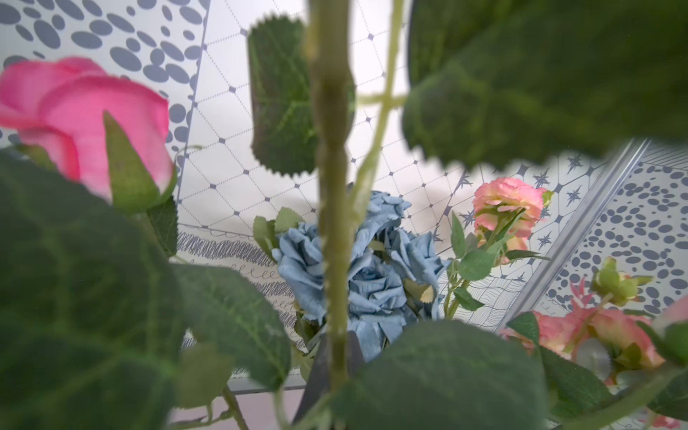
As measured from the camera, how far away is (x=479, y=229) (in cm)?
32.8

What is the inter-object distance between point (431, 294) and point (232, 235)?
0.874 feet

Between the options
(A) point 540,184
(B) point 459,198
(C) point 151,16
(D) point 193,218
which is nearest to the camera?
(C) point 151,16

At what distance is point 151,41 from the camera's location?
23.0 cm

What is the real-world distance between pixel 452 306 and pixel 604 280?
0.423 feet

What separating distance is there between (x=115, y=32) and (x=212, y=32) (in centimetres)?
8.5

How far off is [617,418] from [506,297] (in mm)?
564

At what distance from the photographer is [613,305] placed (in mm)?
225

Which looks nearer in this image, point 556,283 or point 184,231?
point 184,231

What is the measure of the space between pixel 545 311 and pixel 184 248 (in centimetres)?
81.2

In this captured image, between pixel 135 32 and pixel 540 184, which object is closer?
pixel 135 32

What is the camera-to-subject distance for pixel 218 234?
1.079ft

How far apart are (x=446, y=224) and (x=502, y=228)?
0.560 feet

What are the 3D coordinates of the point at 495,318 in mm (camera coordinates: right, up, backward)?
(410, -261, -671)

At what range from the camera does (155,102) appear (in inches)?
4.10

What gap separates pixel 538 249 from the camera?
605 millimetres

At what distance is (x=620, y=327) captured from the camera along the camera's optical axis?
0.197 m

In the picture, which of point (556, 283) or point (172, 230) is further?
point (556, 283)

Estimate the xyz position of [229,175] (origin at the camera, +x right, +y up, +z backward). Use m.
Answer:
(-0.145, 0.047, -0.303)

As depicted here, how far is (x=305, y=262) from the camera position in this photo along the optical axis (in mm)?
163

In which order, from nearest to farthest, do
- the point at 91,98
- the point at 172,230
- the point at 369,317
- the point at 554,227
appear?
the point at 91,98 < the point at 172,230 < the point at 369,317 < the point at 554,227

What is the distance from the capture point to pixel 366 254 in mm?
191

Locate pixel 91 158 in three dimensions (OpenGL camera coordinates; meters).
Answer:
(-0.090, 0.019, -0.084)
